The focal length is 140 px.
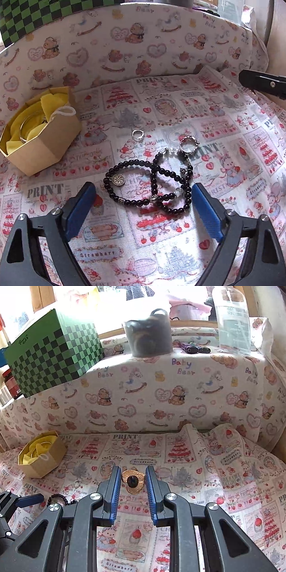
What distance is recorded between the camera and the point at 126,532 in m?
0.137

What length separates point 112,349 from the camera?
28.2cm

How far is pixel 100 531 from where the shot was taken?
0.452 feet

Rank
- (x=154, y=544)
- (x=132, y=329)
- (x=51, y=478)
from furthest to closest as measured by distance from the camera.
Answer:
1. (x=51, y=478)
2. (x=132, y=329)
3. (x=154, y=544)

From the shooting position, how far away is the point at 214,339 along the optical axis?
0.236 m

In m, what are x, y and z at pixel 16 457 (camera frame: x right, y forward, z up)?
(-0.404, 0.297, -0.089)

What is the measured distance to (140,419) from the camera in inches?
10.79

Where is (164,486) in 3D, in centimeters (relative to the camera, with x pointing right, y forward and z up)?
(1.6, 9.2, -4.1)

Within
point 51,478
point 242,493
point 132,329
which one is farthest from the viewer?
point 51,478

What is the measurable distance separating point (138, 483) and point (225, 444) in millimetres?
181

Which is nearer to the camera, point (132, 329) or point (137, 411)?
point (132, 329)

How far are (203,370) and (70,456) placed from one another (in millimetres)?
302

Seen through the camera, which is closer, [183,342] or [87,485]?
[87,485]

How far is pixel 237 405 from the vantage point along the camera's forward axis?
8.58 inches

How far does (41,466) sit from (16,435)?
0.348 meters

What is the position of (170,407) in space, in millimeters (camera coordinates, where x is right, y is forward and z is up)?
(49, 245, 38)

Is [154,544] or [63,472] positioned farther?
[63,472]

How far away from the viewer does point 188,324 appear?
9.84 inches

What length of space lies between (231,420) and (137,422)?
0.645ft

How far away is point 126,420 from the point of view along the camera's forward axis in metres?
0.280

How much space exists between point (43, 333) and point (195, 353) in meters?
0.252

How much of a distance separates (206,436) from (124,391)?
174 millimetres

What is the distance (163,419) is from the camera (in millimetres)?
266
